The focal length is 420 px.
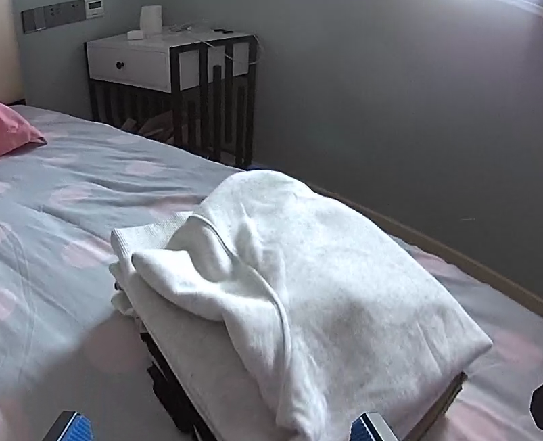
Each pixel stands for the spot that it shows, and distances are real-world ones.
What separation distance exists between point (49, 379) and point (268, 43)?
1363 mm

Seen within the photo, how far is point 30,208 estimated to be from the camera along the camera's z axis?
61.5 cm

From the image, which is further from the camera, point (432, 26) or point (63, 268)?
point (432, 26)

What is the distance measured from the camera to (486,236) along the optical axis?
1.264 m

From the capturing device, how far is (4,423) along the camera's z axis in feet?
0.965

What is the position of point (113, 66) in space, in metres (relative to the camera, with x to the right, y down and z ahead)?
(-0.536, -0.571, 1.323)

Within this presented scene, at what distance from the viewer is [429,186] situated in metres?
1.321

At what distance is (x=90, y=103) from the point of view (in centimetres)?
151.6

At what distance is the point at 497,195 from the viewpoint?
118.8 centimetres

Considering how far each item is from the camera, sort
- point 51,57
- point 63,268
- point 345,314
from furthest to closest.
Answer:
1. point 51,57
2. point 63,268
3. point 345,314

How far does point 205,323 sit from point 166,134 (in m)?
1.366

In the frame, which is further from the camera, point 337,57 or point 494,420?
point 337,57

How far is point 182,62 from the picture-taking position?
1.217m

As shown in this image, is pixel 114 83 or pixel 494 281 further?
pixel 114 83

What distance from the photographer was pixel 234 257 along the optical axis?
1.210 ft

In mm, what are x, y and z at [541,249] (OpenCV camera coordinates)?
(908, 53, 1156)

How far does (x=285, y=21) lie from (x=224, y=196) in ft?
3.757

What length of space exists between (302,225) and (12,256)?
417mm

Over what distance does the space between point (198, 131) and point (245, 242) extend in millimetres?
1123

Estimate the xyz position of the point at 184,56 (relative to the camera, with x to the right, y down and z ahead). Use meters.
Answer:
(-0.258, -0.530, 1.214)

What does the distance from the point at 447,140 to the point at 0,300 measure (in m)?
1.249

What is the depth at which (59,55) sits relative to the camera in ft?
4.277

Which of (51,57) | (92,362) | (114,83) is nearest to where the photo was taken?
(92,362)
